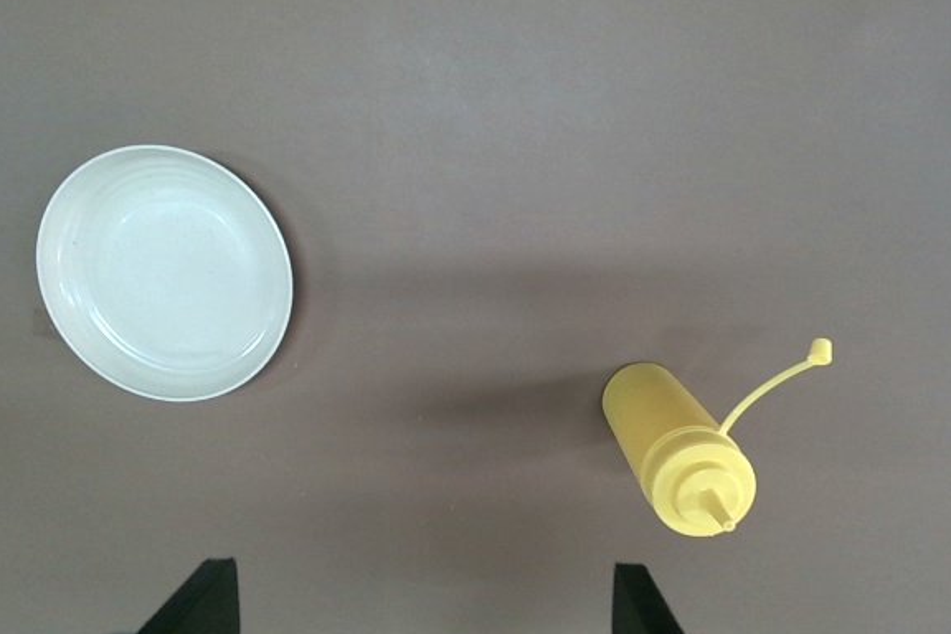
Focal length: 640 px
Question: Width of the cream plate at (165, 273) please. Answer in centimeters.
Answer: 20.0 centimeters

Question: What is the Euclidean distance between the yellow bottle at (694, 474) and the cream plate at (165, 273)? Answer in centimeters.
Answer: 42.0 centimeters

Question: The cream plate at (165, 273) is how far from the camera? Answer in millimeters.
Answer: 508 millimeters

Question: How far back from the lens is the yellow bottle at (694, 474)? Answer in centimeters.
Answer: 36.2 centimeters

